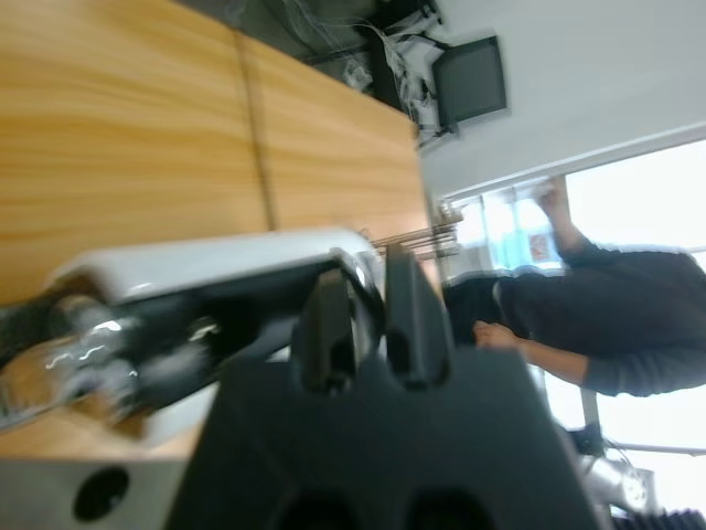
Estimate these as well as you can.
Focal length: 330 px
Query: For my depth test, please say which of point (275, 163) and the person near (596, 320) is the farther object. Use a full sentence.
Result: Comparing how far point (275, 163) and the person near (596, 320) are from the camera, the farther is the person near (596, 320).
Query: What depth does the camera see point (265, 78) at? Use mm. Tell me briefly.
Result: The range from the camera to point (265, 78) is 474mm.
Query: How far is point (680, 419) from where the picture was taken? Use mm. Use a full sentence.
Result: From where the picture was taken, point (680, 419) is about 2104mm away.
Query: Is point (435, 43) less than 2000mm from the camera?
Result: Yes.
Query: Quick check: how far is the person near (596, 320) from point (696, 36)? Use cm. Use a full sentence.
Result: A string stretched from the person near (596, 320) to point (696, 36) would measure 186.1cm.
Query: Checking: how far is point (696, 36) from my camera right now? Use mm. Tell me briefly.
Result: The camera sees point (696, 36) at a depth of 1535mm.
